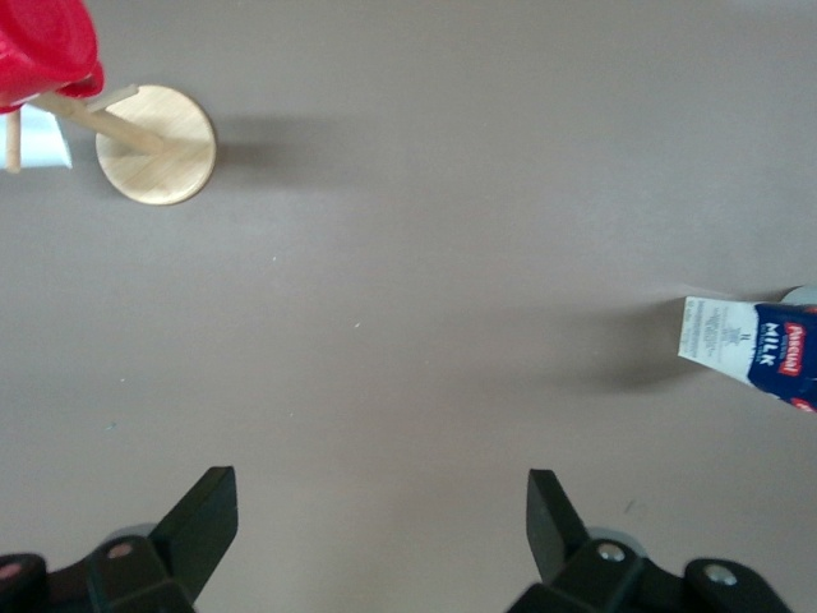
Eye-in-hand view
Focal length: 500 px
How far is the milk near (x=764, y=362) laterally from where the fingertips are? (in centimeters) Right 33.4 cm.
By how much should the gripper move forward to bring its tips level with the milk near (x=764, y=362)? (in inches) ~11.4 in.
